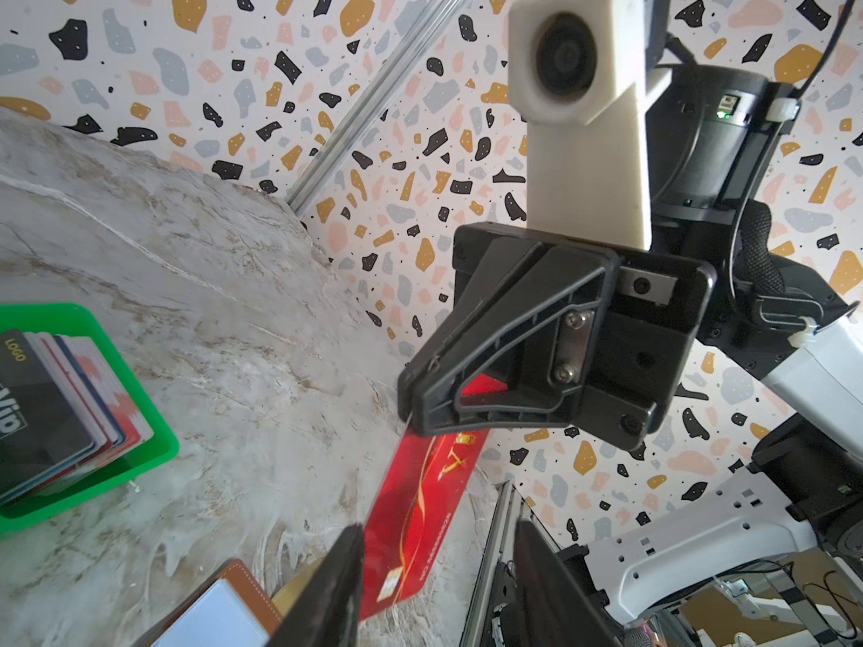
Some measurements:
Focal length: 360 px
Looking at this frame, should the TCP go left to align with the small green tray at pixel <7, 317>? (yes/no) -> Yes
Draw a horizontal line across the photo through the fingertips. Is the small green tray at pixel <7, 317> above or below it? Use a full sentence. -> In the photo, the small green tray at pixel <7, 317> is above the fingertips.
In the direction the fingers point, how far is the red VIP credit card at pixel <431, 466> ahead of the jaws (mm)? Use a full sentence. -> Projected onto the approach axis, the distance from the fingertips to the red VIP credit card at pixel <431, 466> comes to 28mm.
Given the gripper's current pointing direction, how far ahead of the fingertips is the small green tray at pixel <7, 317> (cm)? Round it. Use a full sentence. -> Depth-wise, along the approach, the small green tray at pixel <7, 317> lies in front of the fingers by 15cm.
